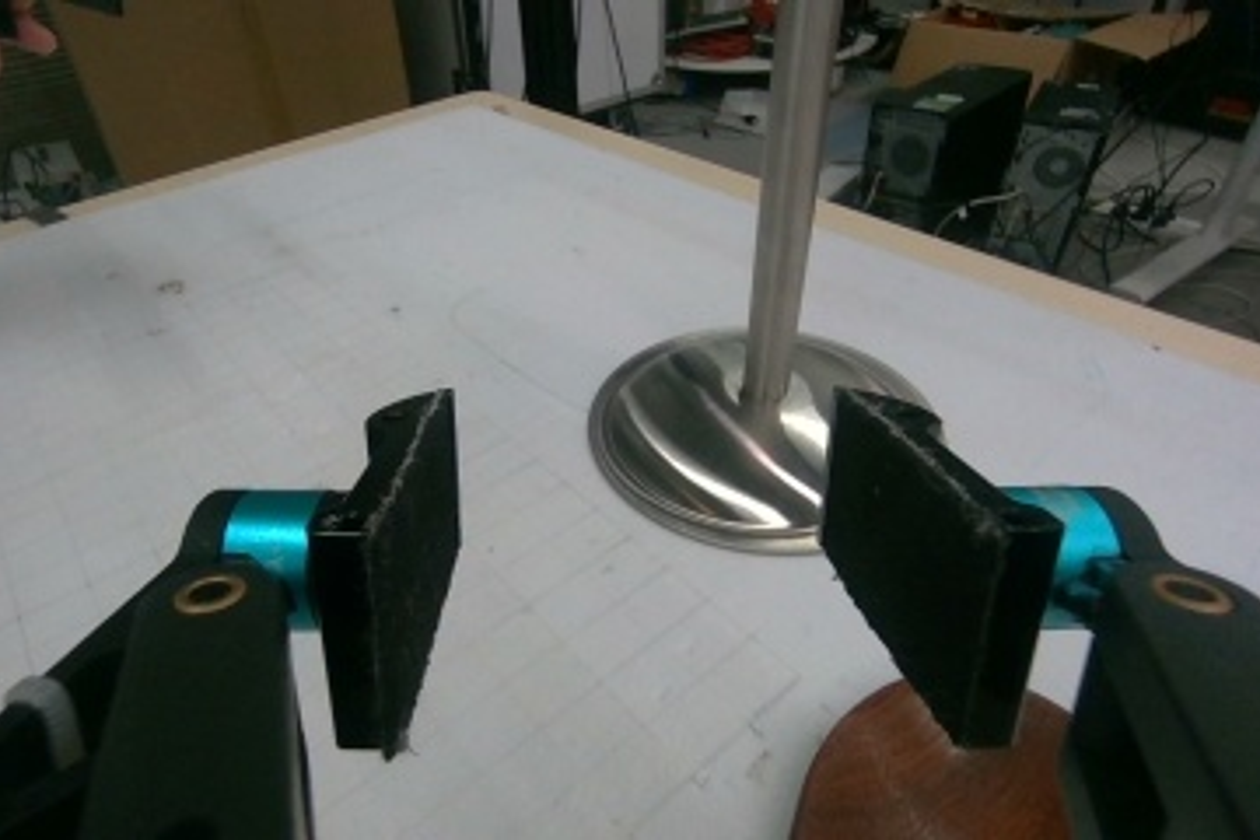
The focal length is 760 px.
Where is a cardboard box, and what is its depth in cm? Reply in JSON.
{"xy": [943, 43], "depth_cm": 239.1}
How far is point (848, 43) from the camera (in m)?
2.918
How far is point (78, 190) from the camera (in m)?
2.054
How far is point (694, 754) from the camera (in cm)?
21.7
